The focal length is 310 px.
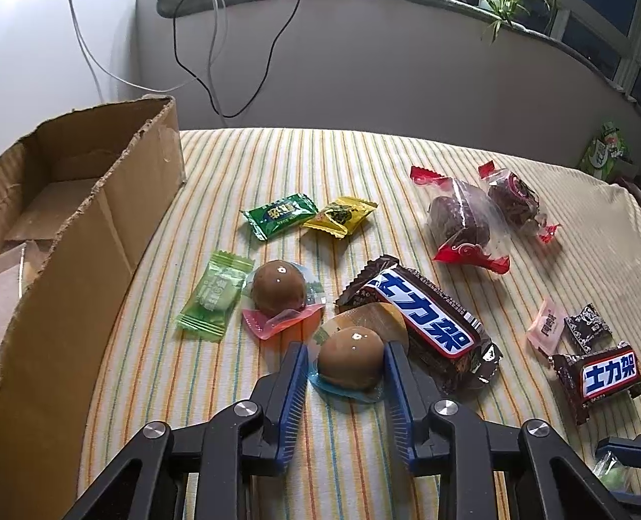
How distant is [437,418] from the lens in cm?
7.1

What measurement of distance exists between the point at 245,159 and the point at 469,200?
168 mm

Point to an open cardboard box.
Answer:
(76, 219)

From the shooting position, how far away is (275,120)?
1.902 feet

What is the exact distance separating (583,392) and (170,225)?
0.250 m

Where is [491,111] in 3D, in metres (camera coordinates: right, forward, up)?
(0.387, 0.577, 0.352)

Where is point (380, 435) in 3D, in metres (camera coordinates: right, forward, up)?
(0.022, 0.104, -0.068)

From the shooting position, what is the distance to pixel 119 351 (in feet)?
0.387

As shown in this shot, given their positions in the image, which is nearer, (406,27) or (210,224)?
(210,224)

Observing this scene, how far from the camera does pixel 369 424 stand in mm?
107

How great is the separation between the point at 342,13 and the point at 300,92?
0.182 metres

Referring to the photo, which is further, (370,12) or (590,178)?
(370,12)

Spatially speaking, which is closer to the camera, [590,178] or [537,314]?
[537,314]

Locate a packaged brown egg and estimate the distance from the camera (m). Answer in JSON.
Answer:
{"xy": [350, 357], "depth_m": 0.113}

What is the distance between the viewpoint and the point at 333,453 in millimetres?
99

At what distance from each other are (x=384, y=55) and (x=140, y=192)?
0.543 m

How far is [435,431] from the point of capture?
7.0 centimetres

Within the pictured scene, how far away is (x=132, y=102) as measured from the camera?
16.9 centimetres

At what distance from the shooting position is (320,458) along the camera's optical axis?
0.097 m
